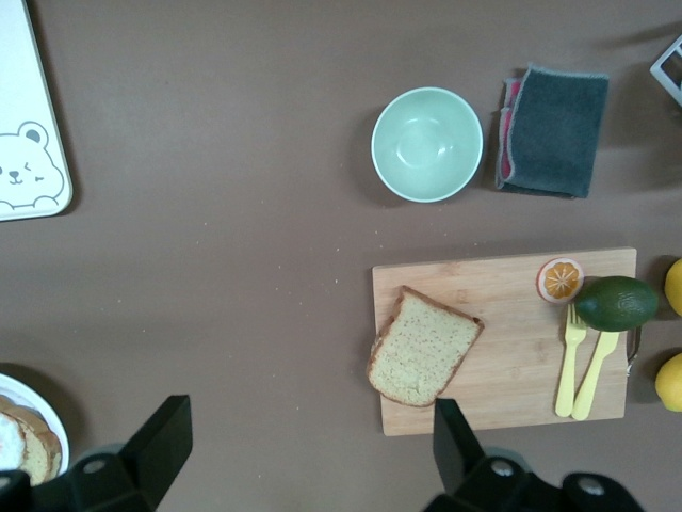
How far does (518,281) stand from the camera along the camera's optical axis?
0.518 metres

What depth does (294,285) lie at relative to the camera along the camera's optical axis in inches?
21.09

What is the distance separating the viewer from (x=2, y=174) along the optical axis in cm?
50.1

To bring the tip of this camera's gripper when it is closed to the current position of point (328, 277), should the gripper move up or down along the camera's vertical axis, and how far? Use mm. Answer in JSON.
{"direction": "up", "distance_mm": 34}

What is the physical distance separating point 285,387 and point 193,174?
30.6 centimetres

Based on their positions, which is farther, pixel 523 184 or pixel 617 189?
pixel 617 189

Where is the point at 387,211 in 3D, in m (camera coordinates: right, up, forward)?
(0.054, 0.057, 0.514)

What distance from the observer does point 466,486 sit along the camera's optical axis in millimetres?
98

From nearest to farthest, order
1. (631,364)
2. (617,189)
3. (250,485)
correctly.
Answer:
1. (617,189)
2. (631,364)
3. (250,485)

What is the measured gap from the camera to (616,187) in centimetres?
50.5

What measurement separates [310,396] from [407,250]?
0.242 m

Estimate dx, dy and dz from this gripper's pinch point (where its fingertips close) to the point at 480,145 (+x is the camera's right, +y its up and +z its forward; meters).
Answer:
(0.157, 0.180, 0.277)

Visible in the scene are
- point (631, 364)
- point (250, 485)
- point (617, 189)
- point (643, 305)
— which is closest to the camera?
point (643, 305)

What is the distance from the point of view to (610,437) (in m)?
0.580

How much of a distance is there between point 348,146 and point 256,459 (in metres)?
0.455

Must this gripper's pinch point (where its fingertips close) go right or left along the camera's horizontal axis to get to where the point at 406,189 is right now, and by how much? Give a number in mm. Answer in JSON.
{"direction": "right", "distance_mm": 83}

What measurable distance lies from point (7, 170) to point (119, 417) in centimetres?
35.5

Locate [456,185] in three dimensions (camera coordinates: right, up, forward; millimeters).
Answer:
(125, 80, 455)

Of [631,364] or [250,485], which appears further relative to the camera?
[250,485]

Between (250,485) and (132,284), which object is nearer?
(132,284)

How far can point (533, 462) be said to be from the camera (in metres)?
0.591

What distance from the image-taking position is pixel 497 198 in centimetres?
51.0

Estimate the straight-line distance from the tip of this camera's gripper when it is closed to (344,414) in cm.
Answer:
44.3

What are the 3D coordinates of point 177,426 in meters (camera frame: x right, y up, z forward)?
(-0.056, -0.056, 0.137)

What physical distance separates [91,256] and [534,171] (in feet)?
1.823

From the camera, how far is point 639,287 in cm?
46.3

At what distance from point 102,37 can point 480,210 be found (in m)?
0.491
